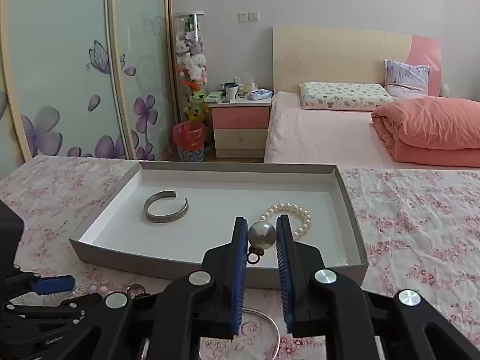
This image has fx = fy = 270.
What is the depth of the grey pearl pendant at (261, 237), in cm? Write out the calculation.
Physical size ≈ 1.3 cm
Edge pixels: (261, 221), (261, 250)
Apparent size = 250 − 221 = 29 px
Depth = focal length × physical size / apparent size = 270 × 1.3 / 29 = 12.1 cm
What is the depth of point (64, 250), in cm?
27.6
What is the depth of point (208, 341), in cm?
19.1
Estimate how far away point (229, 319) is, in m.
0.064
